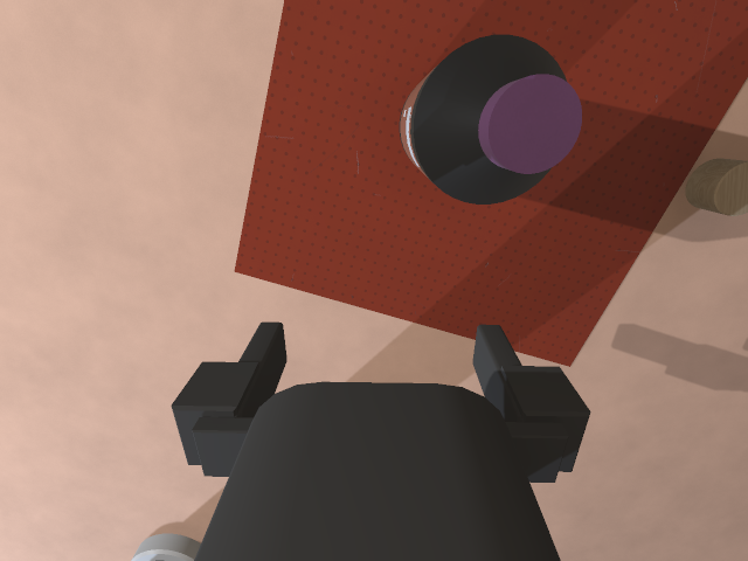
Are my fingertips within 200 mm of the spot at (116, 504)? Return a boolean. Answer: false
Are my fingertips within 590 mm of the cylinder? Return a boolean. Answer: true
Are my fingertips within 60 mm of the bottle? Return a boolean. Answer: false
